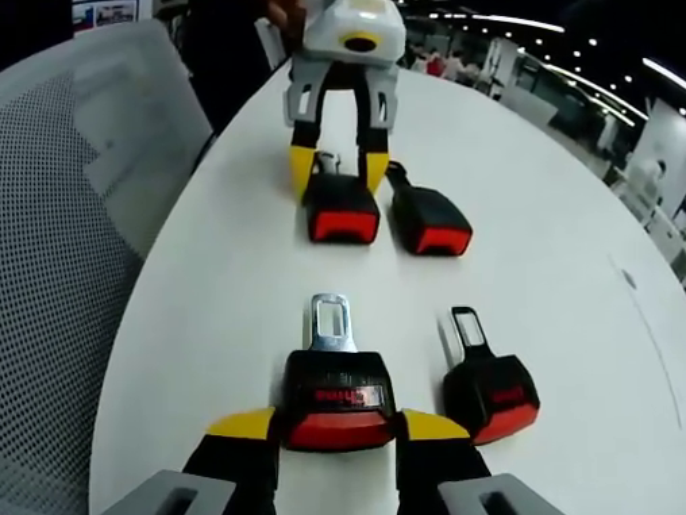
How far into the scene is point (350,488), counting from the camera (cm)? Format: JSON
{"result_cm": 10.9}
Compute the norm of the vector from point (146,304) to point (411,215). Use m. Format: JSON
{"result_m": 0.211}
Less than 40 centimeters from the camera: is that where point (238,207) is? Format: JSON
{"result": true}
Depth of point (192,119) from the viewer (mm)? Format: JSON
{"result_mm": 314}
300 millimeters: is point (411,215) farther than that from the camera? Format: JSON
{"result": false}
